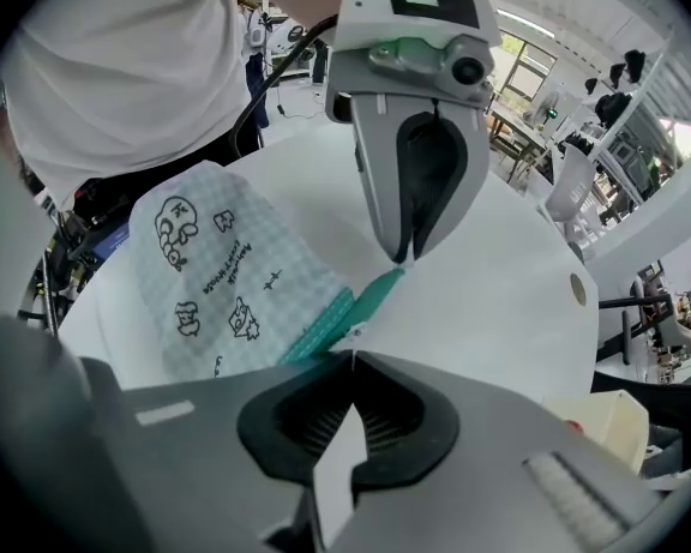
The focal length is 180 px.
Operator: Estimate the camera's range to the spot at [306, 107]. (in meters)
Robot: about 1.687 m
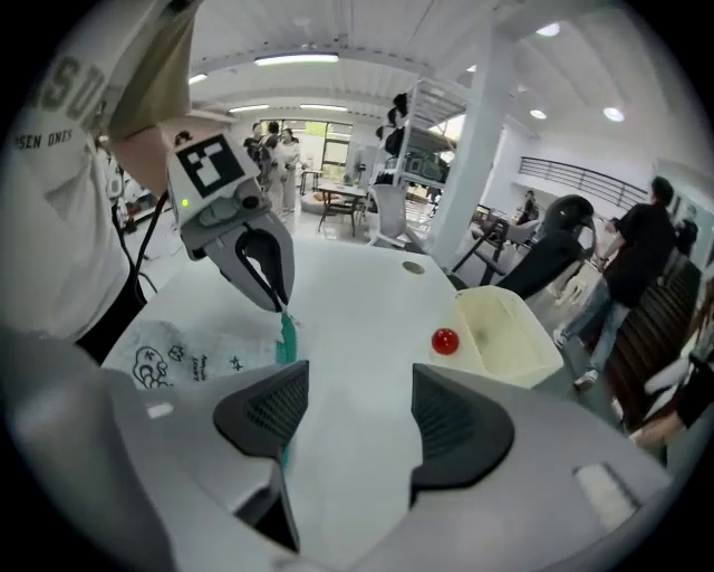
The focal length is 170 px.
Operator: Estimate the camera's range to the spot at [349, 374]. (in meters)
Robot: about 0.183 m
